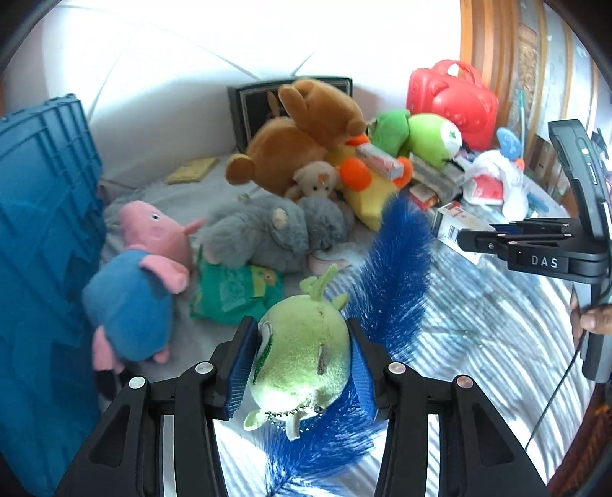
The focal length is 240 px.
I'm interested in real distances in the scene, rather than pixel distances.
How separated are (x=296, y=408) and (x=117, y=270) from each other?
0.204 meters

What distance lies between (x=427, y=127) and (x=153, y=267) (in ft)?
1.465

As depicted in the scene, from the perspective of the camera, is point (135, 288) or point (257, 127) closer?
point (135, 288)

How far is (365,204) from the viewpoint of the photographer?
0.300 m

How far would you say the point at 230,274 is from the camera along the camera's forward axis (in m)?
0.226

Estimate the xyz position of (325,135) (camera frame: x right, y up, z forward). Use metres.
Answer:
(0.030, 0.158, 0.266)

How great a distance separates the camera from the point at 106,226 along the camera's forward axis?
1.220ft

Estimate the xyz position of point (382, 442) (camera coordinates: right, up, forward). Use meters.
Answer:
(0.070, -0.157, 0.151)

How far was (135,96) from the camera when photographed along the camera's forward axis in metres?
0.347

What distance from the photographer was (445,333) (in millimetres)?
216

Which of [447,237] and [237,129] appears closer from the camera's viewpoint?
[447,237]

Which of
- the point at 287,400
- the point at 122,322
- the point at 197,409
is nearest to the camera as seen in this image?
the point at 197,409

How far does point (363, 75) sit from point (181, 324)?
0.784m

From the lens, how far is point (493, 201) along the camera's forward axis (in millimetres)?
354

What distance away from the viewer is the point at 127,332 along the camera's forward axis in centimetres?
16.5

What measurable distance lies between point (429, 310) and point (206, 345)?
0.806 feet

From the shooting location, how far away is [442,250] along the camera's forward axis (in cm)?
29.5
